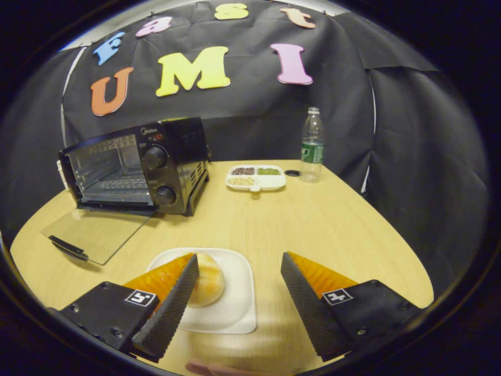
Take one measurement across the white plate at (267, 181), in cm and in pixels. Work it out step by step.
Physical size ≈ 16.0 cm
Opposite edges: (225, 178), (285, 178)
Size in pixels = 285 − 225 = 60 px
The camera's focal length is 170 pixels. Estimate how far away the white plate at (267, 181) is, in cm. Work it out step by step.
Distance = focal length × physical size / size in pixels = 170 × 16.0 / 60 = 45.3 cm
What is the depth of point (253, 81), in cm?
57.0
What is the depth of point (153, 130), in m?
0.21
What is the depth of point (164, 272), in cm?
10.7
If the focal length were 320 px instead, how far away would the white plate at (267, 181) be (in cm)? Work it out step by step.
Distance = focal length × physical size / size in pixels = 320 × 16.0 / 60 = 85.3 cm
